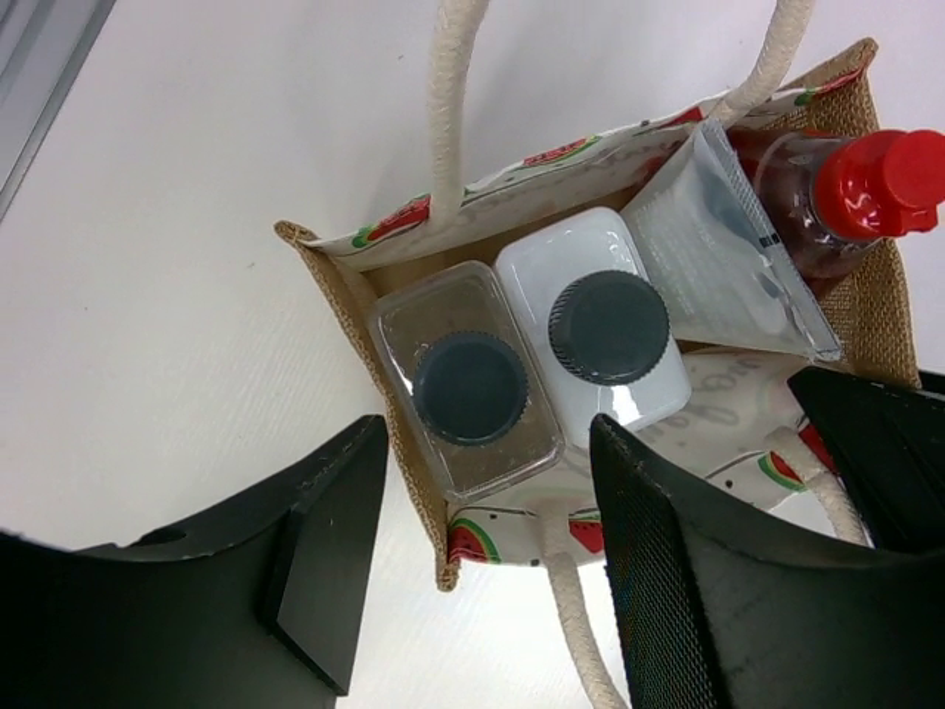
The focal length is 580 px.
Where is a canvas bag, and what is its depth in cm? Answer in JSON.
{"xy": [874, 318], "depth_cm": 21.6}
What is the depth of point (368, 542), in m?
0.13
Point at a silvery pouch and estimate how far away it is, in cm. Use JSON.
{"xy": [724, 244], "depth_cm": 17.1}
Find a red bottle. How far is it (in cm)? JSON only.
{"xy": [877, 177], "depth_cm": 15.1}
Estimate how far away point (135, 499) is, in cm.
33.5
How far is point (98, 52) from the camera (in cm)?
32.6
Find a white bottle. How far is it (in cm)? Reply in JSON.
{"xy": [606, 328], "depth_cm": 17.1}
